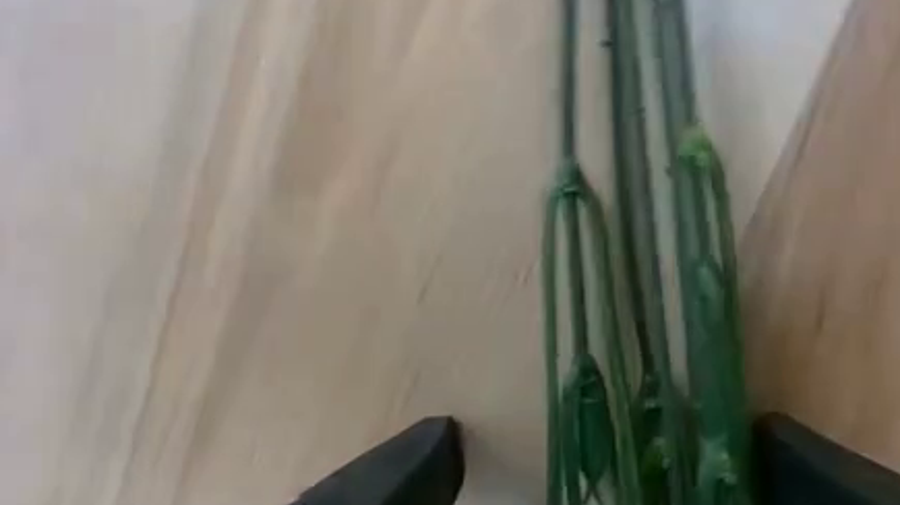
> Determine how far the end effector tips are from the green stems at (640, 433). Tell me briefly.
Distance from the claw tips to the green stems at (640, 433) is estimated at 1.5 cm.
